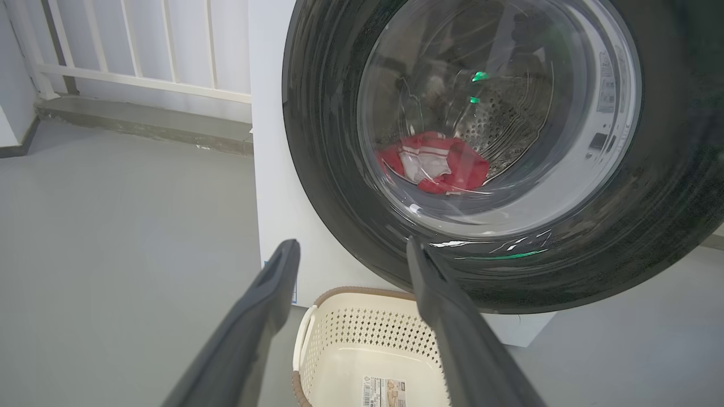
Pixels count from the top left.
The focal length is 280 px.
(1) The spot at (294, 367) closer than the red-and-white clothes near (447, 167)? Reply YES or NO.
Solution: YES
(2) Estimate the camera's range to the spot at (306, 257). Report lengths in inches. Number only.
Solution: 19.0
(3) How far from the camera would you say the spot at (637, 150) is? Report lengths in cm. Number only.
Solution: 31.0
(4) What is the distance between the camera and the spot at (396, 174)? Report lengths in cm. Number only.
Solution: 49.5
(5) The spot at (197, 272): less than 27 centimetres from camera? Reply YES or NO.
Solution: NO
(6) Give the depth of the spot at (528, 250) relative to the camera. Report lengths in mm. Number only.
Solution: 378
